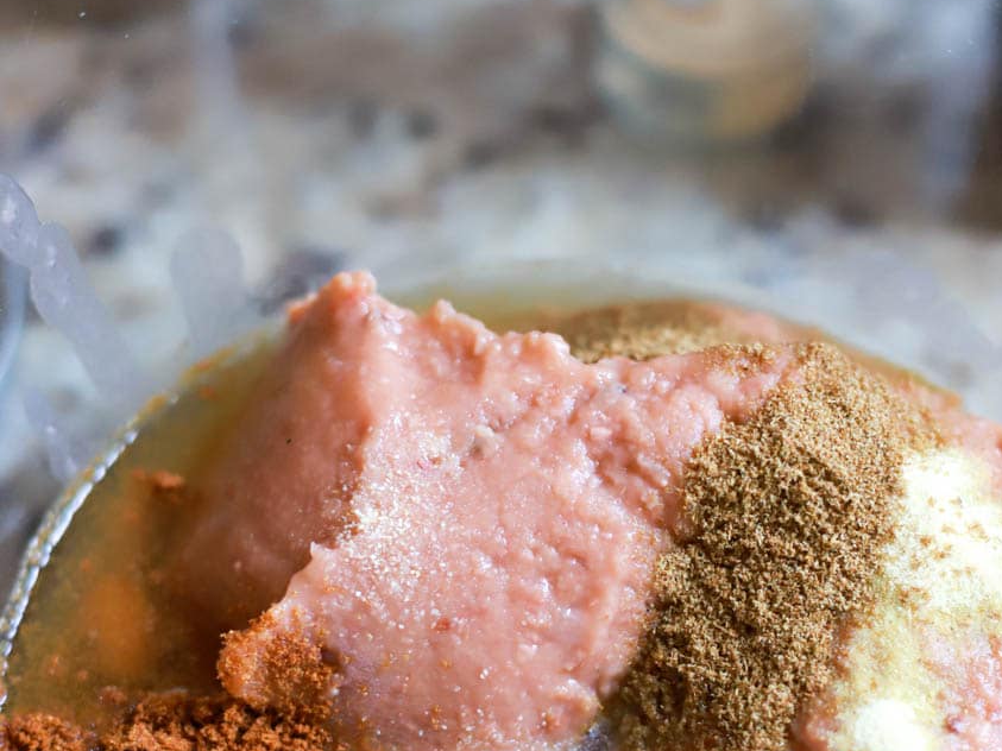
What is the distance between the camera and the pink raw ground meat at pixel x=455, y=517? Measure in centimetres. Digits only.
38.8

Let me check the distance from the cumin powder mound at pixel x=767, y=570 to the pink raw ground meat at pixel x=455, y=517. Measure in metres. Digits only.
0.049

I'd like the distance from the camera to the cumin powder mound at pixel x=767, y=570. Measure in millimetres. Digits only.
381

